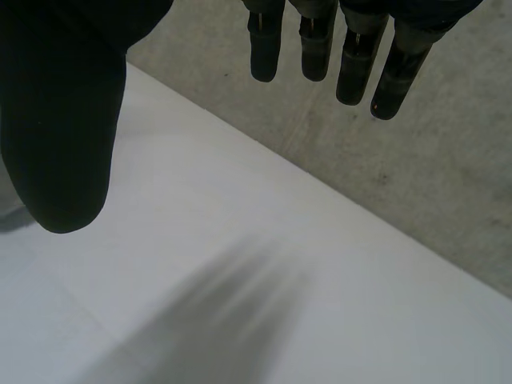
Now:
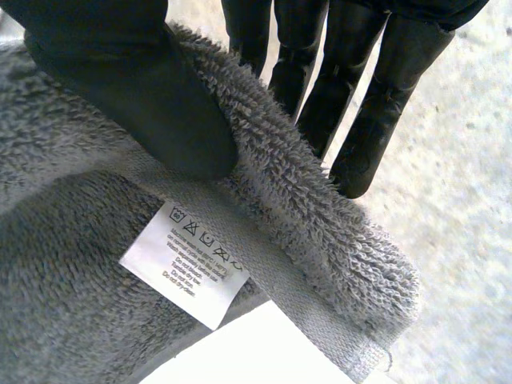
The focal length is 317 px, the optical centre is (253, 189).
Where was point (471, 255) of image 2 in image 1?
out of view
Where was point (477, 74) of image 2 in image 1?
out of view
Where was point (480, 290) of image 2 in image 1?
out of view
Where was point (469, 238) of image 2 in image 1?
out of view
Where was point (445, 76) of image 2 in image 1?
out of view
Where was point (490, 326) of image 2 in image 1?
out of view
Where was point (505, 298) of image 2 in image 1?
out of view
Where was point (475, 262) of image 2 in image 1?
out of view
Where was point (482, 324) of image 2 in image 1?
out of view
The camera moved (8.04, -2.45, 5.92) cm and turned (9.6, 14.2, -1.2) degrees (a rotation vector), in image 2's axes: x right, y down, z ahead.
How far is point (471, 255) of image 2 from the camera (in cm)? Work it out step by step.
Match in image 1: out of view, so can't triangulate
Depth ≈ 52.2 cm
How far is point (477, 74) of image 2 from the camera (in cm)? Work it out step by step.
Match in image 1: out of view, so can't triangulate
Depth ≈ 50.5 cm
